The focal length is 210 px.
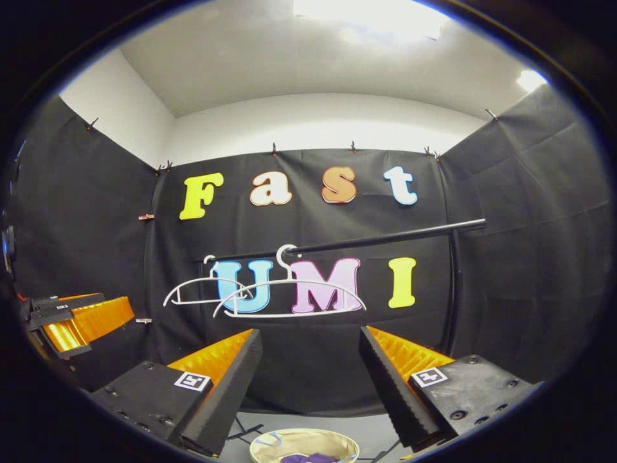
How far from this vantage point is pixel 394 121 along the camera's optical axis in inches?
52.37

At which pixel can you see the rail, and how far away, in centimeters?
[382,239], 34.8 centimeters

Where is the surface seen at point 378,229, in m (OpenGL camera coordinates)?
(0.339, 0.010, -0.961)

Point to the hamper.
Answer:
[305,432]

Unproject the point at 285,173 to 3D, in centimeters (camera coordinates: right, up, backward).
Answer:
(-12.1, 34.9, -105.8)

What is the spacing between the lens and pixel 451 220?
0.966 metres

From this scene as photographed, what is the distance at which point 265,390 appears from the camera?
0.729 metres

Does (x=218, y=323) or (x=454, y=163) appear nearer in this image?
(x=218, y=323)

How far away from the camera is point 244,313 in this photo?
855mm

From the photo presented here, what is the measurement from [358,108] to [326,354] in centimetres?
191.3

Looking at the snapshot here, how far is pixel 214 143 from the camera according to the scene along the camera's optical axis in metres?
1.322

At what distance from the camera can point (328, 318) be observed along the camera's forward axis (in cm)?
84.3

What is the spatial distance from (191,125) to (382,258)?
1.977 meters

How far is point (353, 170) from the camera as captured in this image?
1061 millimetres

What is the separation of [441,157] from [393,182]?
1.672 ft

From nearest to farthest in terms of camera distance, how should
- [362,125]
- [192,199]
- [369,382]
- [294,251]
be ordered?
[294,251], [369,382], [192,199], [362,125]

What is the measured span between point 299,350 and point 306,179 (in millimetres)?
965

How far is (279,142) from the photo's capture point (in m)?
1.254

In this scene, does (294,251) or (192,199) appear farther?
(192,199)
